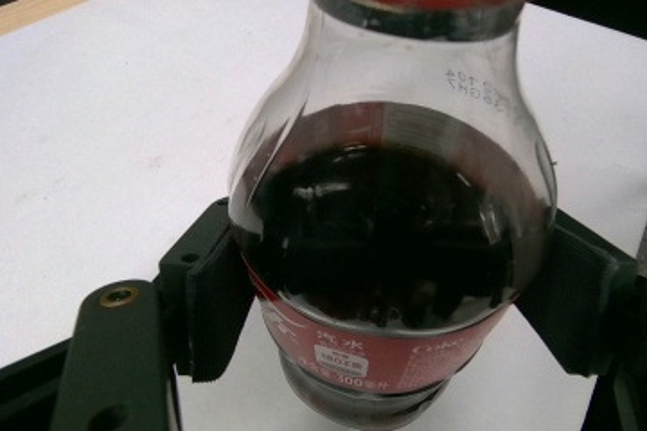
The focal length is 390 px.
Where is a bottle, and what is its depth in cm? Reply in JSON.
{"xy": [390, 203], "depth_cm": 6.5}
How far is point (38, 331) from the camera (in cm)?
18.9
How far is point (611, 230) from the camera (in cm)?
24.2
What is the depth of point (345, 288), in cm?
6.8
